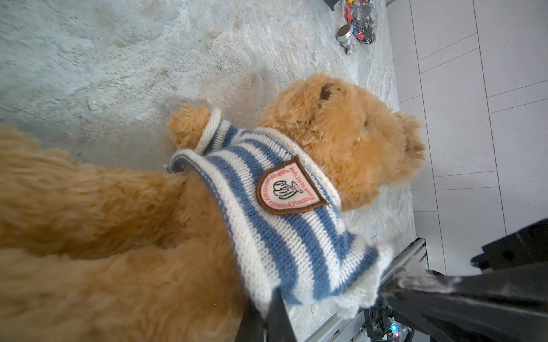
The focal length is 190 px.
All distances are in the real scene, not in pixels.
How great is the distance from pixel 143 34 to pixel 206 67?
0.056 metres

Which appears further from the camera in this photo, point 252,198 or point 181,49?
point 181,49

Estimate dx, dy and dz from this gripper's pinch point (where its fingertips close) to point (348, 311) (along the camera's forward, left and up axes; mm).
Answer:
(10, -47, -15)

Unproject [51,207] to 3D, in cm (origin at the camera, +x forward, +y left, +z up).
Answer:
(7.9, 8.8, -1.0)

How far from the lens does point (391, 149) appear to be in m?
0.140

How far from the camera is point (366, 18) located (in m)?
0.407

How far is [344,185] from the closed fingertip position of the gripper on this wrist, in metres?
0.079

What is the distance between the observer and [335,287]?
0.092 m

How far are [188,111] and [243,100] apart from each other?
88mm

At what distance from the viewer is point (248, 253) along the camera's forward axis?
7.7 cm

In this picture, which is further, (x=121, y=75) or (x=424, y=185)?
(x=424, y=185)

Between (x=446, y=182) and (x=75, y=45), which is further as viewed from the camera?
(x=446, y=182)

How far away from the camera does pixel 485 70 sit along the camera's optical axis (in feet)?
1.601

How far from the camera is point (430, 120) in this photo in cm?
57.6

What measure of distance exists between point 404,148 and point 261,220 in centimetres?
13.2

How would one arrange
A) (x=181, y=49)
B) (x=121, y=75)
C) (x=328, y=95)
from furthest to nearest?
(x=181, y=49), (x=121, y=75), (x=328, y=95)

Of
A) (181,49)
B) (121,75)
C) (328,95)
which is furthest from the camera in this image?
(181,49)

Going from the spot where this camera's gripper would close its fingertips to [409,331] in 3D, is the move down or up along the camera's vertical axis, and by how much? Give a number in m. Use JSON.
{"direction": "down", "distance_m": 0.254}

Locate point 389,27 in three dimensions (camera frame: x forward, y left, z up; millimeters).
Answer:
(633, -415, 480)

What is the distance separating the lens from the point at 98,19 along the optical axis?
147 millimetres

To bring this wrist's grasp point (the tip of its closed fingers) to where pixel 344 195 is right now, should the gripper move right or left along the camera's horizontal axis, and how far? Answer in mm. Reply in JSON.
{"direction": "right", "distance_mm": 55}

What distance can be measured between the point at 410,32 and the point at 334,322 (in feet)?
2.578

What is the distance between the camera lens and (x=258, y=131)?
0.437 feet

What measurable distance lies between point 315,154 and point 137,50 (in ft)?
0.559

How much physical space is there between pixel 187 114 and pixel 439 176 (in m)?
0.721

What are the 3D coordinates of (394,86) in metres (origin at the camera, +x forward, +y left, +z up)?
(0.567, -0.388, 0.266)

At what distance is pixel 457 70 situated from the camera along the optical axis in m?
0.526
